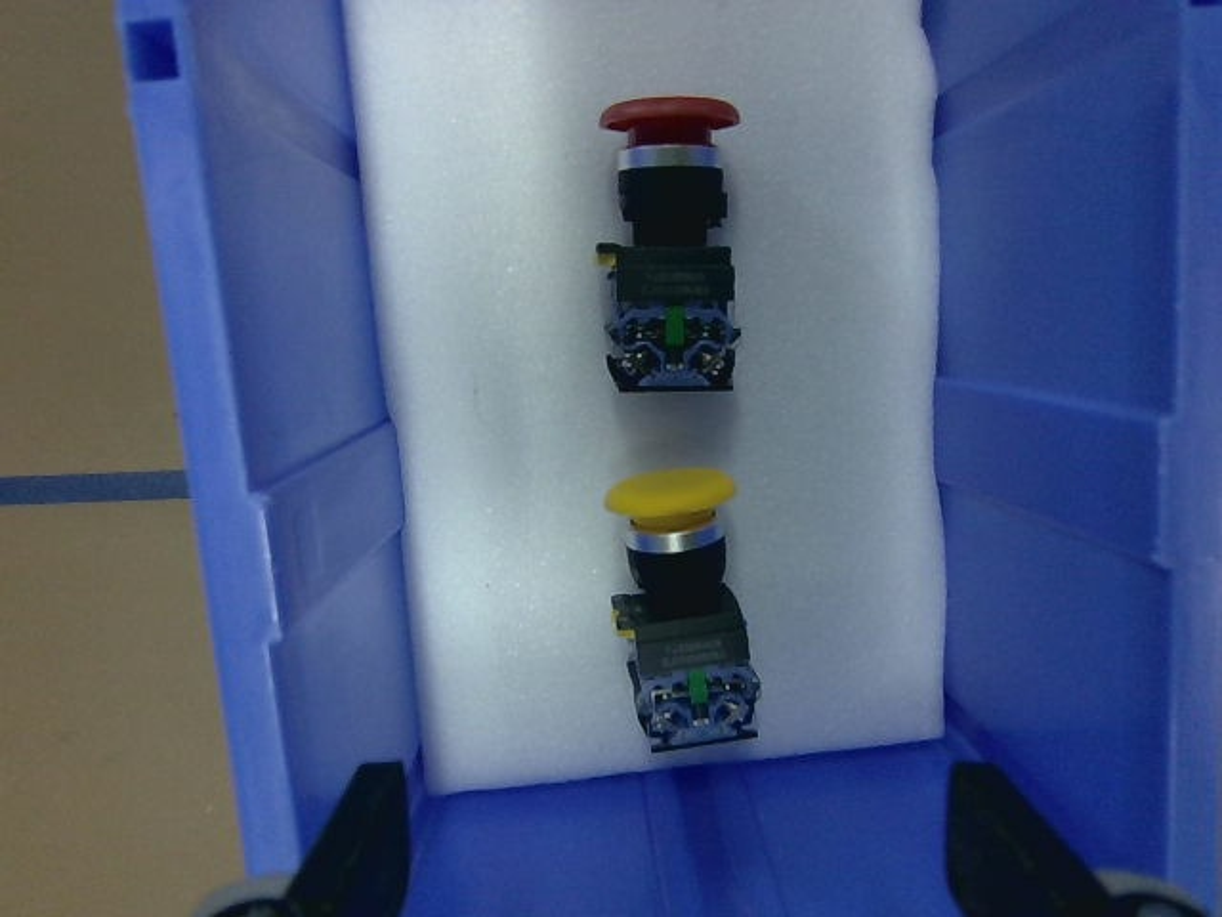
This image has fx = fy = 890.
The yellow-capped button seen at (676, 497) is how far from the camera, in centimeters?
I'd estimate 25.1 cm.
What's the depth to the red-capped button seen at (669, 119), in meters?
It's 0.232 m away.
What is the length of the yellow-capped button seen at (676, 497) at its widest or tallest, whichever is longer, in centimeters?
Maybe 3.5 cm.
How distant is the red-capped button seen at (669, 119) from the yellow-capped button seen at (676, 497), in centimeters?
Around 10.2 cm.
